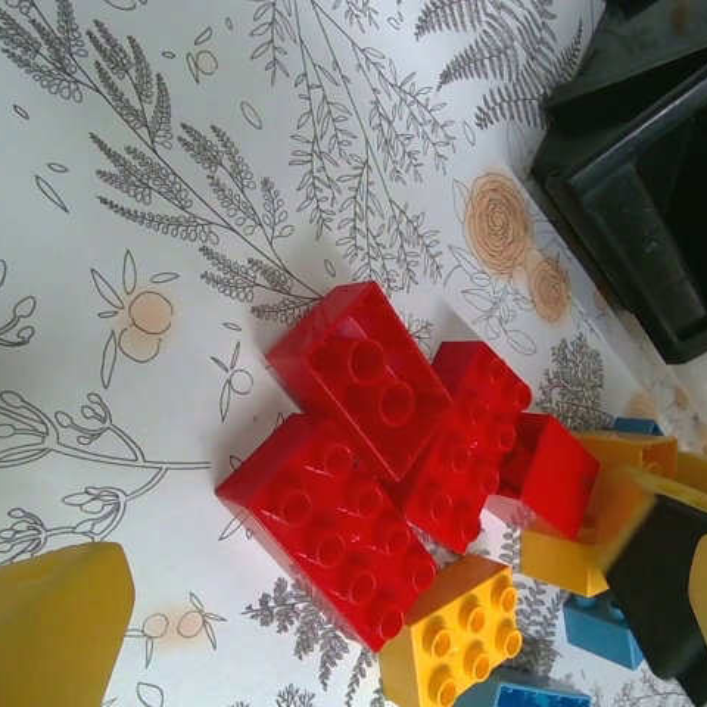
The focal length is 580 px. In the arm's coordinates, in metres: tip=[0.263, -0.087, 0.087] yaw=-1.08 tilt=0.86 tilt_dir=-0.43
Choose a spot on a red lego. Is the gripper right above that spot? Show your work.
Red lego: at (351, 361)
Where the gripper would land: (243, 504)
Offset right in the picture ≈ 0.030 m
Offset up in the picture ≈ 0.034 m
Picture right, in the arm's axes = (cos(yaw), sin(yaw)) = (cos(-1.08), sin(-1.08)) = (0.471, -0.882)
Picture up, in the arm's axes = (-sin(yaw), cos(yaw)) = (0.882, 0.471)
Move = offset right * picture right + offset up * picture up = 0.030 * (0.471, -0.882) + 0.034 * (0.882, 0.471) = (0.044, -0.010) m
Goal = tip + move = (0.263, -0.087) + (0.044, -0.010) = (0.307, -0.097) m
Length of the move = sqrt(0.044^2 + (-0.010)^2) = 0.045 m
Lined up (within 0.02 m)? 0.045 >= 0.02, so no
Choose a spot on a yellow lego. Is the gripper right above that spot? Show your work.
Yellow lego: at (458, 634)
Where the gripper would land: (243, 504)
Offset right in the picture ≈ 0.072 m
Offset up in the picture ≈ -0.053 m
Picture right, in the arm's axes = (cos(yaw), sin(yaw)) = (cos(-1.08), sin(-1.08)) = (0.471, -0.882)
Picture up, in the arm's axes = (-sin(yaw), cos(yaw)) = (0.882, 0.471)
Move = offset right * picture right + offset up * picture up = 0.072 * (0.471, -0.882) + (-0.053) * (0.882, 0.471) = (-0.013, -0.088) m
Goal = tip + move = (0.263, -0.087) + (-0.013, -0.088) = (0.250, -0.175) m
Length of the move = sqrt((-0.013)^2 + (-0.088)^2) = 0.089 m
Lined up (within 0.02 m)? 0.089 >= 0.02, so no
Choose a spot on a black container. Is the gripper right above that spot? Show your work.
Black container: at (687, 161)
Where the gripper would land: (243, 504)
Offset right in the picture ≈ 0.277 m
Offset up in the picture ≈ 0.148 m
Picture right, in the arm's axes = (cos(yaw), sin(yaw)) = (cos(-1.08), sin(-1.08)) = (0.471, -0.882)
Picture up, in the arm's axes = (-sin(yaw), cos(yaw)) = (0.882, 0.471)
Move = offset right * picture right + offset up * picture up = 0.277 * (0.471, -0.882) + 0.148 * (0.882, 0.471) = (0.261, -0.175) m
Goal = tip + move = (0.263, -0.087) + (0.261, -0.175) = (0.524, -0.262) m
Length of the move = sqrt(0.261^2 + (-0.175)^2) = 0.314 m
Lined up (within 0.02 m)? 0.314 >= 0.02, so no
